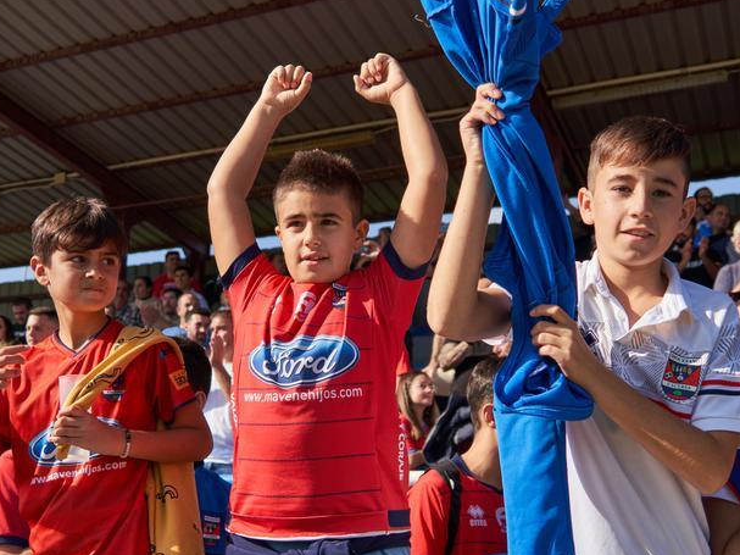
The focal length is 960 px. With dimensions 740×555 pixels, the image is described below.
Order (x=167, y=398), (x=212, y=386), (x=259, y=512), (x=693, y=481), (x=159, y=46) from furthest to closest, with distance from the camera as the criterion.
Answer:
1. (x=159, y=46)
2. (x=212, y=386)
3. (x=167, y=398)
4. (x=259, y=512)
5. (x=693, y=481)

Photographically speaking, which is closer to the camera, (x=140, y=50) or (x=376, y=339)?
(x=376, y=339)

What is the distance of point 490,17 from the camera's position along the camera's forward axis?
82.0 inches

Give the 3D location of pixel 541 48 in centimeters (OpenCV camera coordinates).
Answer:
(38, -50, 212)

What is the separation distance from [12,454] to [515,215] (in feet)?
5.96

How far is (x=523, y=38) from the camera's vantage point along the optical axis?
6.79 ft

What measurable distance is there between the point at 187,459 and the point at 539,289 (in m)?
1.27

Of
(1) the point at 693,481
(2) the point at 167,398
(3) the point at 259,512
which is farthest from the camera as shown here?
(2) the point at 167,398

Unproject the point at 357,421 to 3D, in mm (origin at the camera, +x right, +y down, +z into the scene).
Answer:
(-31, 374, 2479)

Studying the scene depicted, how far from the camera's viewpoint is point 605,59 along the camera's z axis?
11113mm

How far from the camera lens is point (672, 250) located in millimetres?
9751

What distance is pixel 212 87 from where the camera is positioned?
12230 mm

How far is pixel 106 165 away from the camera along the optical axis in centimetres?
1453

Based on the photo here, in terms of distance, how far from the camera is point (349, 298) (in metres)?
2.63

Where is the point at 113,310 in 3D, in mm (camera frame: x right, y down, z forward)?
(-3569, 466, 13440)

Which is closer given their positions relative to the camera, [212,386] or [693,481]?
[693,481]

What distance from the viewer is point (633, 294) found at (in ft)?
7.16

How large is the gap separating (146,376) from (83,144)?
1180 centimetres

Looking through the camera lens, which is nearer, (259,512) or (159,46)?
(259,512)

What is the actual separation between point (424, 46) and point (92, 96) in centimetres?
449

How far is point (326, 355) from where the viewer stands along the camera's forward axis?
254 centimetres

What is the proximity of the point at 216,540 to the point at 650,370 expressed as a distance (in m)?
2.48

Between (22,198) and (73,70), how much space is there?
430 centimetres
